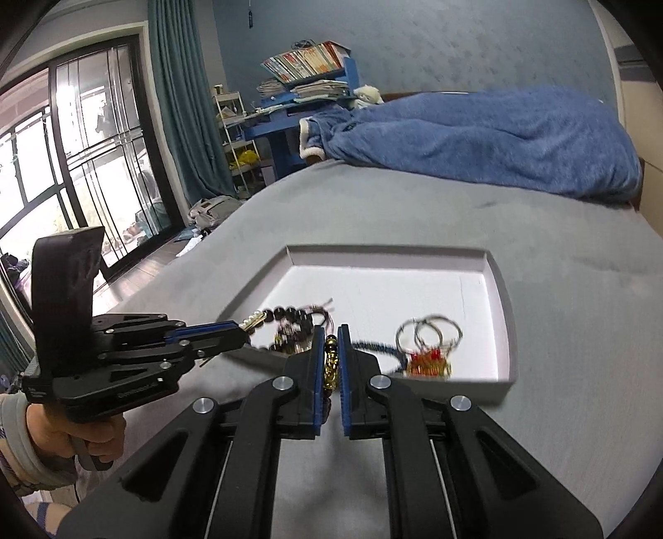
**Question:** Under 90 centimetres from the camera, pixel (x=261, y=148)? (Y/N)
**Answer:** N.

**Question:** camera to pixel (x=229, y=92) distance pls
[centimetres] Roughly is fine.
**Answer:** ~173 centimetres.

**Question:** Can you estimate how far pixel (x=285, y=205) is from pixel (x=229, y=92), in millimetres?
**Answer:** ~1935 millimetres.

